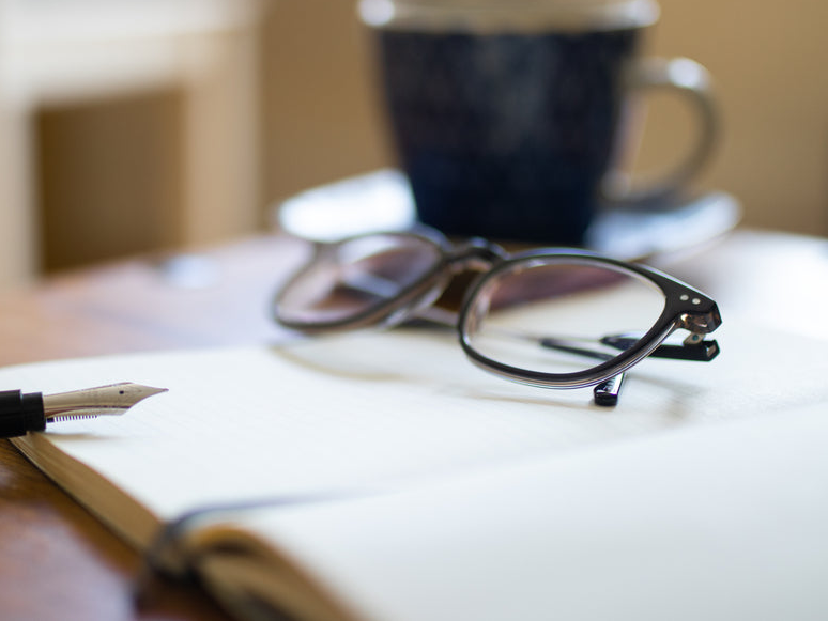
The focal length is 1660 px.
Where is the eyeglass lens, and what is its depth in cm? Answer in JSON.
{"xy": [558, 314], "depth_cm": 44.4}
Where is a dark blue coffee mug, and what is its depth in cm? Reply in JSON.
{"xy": [522, 102], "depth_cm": 51.5}
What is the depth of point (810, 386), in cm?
38.8
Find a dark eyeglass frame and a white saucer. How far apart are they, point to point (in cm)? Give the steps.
Dark eyeglass frame: pixel (497, 264), depth ≈ 41.8 cm
White saucer: pixel (401, 214), depth ≈ 56.2 cm
Difference in the image plane ≈ 2.3 cm
Depth difference = 56.2 − 41.8 = 14.4 cm
Distance = √(difference in the image plane² + depth difference²) = √(2.3² + 14.4²) = 14.6 cm
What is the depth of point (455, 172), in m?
0.530
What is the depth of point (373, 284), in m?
0.479
